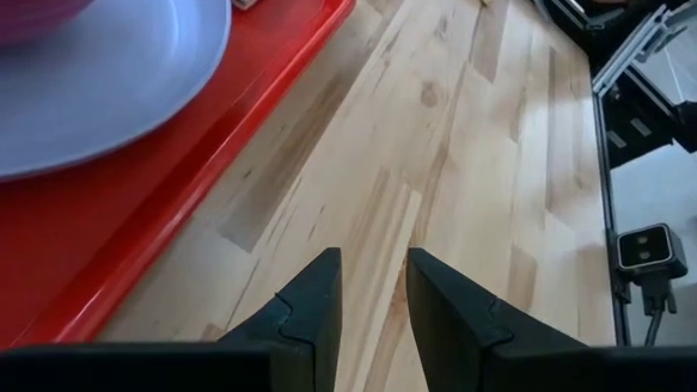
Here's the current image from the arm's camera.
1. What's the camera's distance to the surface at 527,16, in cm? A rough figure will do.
~59 centimeters
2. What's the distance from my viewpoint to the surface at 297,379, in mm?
~53 millimeters
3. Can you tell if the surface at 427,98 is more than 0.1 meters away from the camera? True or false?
true
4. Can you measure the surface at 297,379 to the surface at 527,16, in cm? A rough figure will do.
~68 centimeters
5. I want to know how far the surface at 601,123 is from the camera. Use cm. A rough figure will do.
~56 centimeters
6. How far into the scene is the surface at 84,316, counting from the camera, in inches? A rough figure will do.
~5 inches
